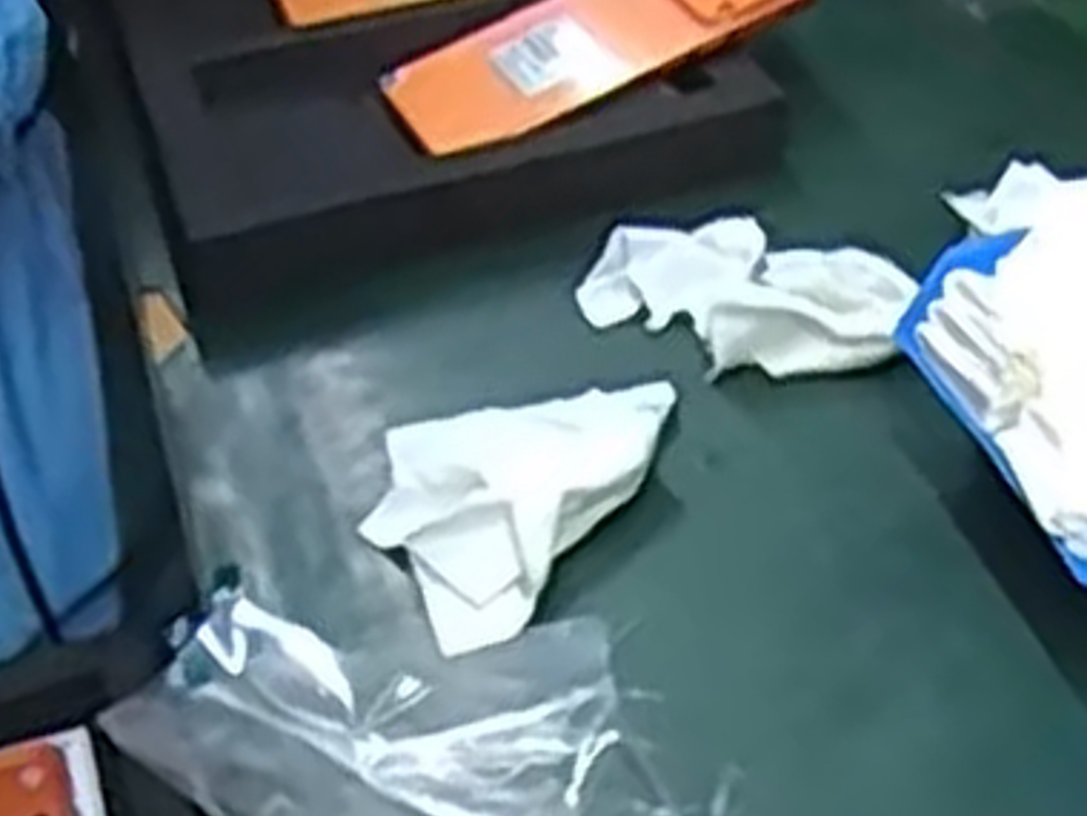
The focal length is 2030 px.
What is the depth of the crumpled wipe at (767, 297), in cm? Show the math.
Endpoints: (594, 262), (897, 350)
Actual size ≈ 10.7 cm
Apparent size = √((897 − 594)² + (350 − 262)²) = 316 px
Depth = focal length × actual size ÷ apparent size = 2030 × 10.7 ÷ 316 = 68.7 cm
